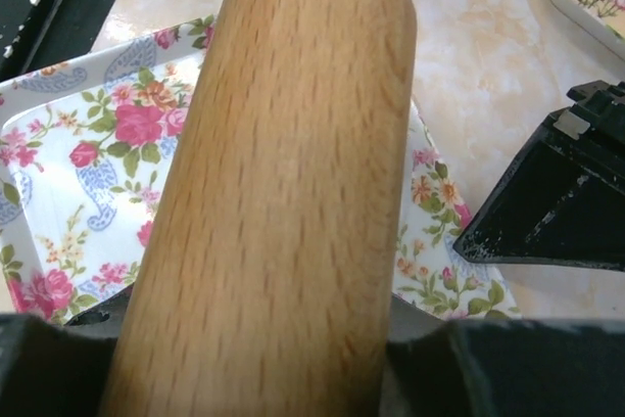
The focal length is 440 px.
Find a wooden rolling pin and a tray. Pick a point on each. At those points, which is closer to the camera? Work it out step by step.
Wooden rolling pin: pixel (278, 161), depth ≈ 7.2 cm
Tray: pixel (74, 161), depth ≈ 22.3 cm
Depths: 7.2 < 22.3
Answer: wooden rolling pin
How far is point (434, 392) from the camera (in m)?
0.031
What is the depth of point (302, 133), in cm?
7.5
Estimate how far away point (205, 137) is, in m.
0.080
